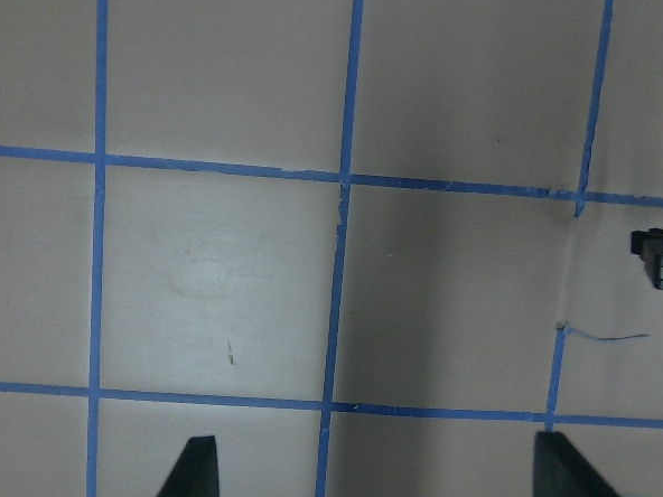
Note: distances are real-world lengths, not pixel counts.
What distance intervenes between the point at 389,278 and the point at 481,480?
0.821ft

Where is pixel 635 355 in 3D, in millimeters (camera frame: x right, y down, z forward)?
(327, 115, 553)

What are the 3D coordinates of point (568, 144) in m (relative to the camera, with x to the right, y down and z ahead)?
(0.239, -0.104, 0.522)

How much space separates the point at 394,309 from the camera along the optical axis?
537mm

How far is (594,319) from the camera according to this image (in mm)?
546

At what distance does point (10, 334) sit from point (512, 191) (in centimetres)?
53.0

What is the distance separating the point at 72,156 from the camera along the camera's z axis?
507mm

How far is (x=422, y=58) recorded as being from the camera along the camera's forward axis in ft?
1.661

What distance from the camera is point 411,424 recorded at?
553mm

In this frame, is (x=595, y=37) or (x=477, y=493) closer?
(x=595, y=37)

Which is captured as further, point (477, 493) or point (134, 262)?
point (477, 493)

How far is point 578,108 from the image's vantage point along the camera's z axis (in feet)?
1.698

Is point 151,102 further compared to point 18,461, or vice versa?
point 18,461

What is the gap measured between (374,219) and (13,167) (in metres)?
0.357

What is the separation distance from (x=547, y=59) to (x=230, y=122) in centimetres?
31.7

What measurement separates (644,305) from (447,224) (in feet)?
0.758

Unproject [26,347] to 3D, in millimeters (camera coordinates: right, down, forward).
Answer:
(-312, 101, 528)

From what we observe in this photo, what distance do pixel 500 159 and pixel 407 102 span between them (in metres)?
0.110

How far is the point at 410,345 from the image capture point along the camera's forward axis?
1.779 ft

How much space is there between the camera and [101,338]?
53.0cm

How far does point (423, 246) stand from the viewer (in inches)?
20.86
